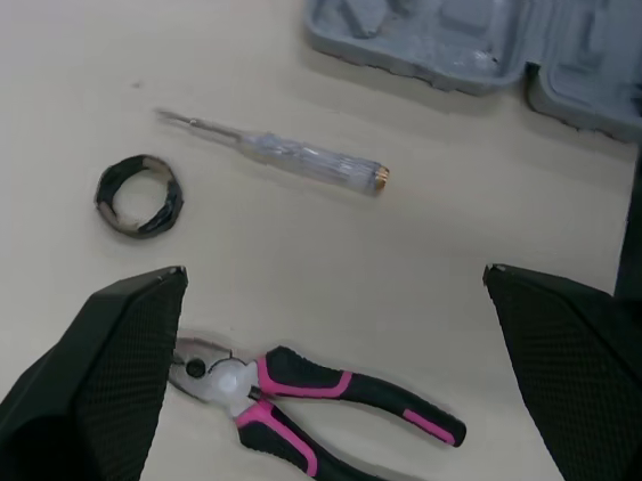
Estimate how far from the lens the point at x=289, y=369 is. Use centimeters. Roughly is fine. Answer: Its depth is about 21 centimeters.
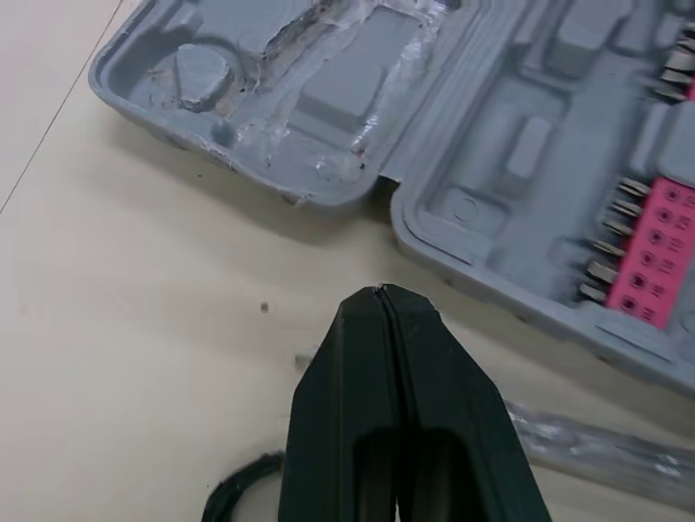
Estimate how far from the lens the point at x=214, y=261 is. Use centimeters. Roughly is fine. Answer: Its depth is about 17 centimeters.
